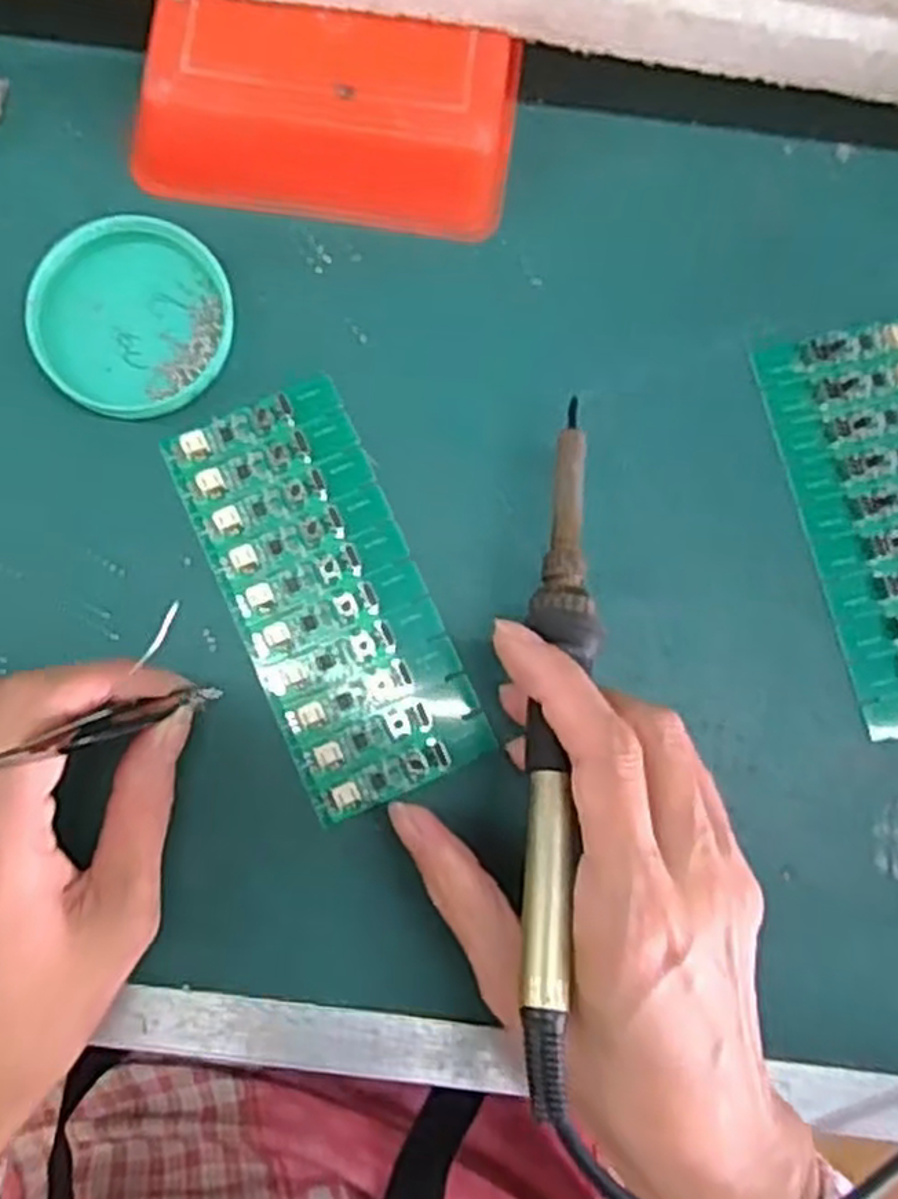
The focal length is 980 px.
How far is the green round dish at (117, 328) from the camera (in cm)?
33.3
